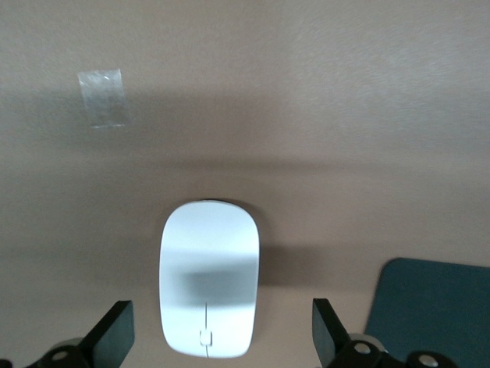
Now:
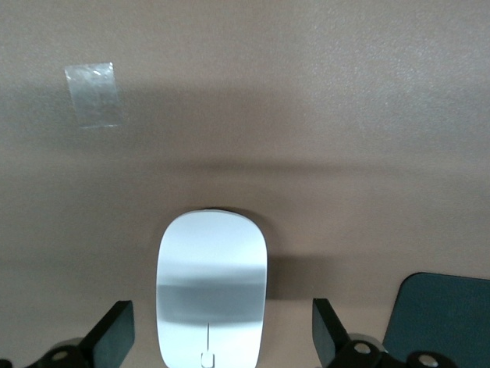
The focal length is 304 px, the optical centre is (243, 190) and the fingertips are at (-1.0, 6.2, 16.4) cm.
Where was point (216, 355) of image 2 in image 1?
[214, 332]
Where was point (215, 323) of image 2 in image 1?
[213, 304]
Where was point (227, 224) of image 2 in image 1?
[223, 214]
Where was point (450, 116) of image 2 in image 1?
[421, 116]
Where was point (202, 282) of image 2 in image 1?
[201, 267]
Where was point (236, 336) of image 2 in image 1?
[231, 315]
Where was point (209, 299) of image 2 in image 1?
[207, 283]
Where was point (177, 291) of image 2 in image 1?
[178, 276]
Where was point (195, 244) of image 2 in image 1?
[194, 232]
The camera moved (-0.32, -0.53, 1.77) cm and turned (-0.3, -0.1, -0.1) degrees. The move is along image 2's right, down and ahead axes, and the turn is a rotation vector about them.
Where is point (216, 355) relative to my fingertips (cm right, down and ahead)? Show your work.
Match in image 1: (214, 332)
Lens distortion: small
Corrected for the turn = (214, 332) rotated by (0.3, 0.1, 0.1) degrees = (214, 330)
Disparity in y = 330 - 355 = -25 px
Pixels from centre = 330 - 190 = 140 px
Depth = (focal length * move down - pixels from centre * move ahead) / disparity = (304 * (-0.53) - 140 * 1.77) / (-25) = (-161.12 - 247.8) / (-25) = -408.92 / (-25) = 16.4 cm
Right of the camera = (x - centre x) * depth / focal length = (216 - 243) * 16.4 / 304 = -1.5 cm
Down from the camera = (y - centre y) * depth / focal length = (355 - 190) * 16.4 / 304 = 8.9 cm
Offset = (right, down, depth) - fingertips = (-1.5, 8.9, 16.4) - (-1.0, 6.2, 16.4) = (-0.5, 2.7, 0.0) cm
Would the fingertips close on that exact spot? no
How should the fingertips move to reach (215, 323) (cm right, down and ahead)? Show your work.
Match in image 1: (213, 304)
Lens distortion: small
Corrected for the turn = (213, 304) rotated by (0.3, 0.1, 0.1) degrees = (213, 302)
Disparity in y = 302 - 323 = -21 px
Pixels from centre = 302 - 190 = 112 px
Depth = (focal length * move down - pixels from centre * move ahead) / disparity = (304 * (-0.53) - 112 * 1.77) / (-21) = (-161.12 - 198.24) / (-21) = -359.36 / (-21) = 17.1 cm
Right of the camera = (x - centre x) * depth / focal length = (215 - 243) * 17.1 / 304 = -1.6 cm
Down from the camera = (y - centre y) * depth / focal length = (323 - 190) * 17.1 / 304 = 7.5 cm
Offset = (right, down, depth) - fingertips = (-1.6, 7.5, 17.1) - (-1.0, 6.2, 16.4) = (-0.6, 1.3, 0.7) cm
Would the fingertips close on that exact spot? maybe
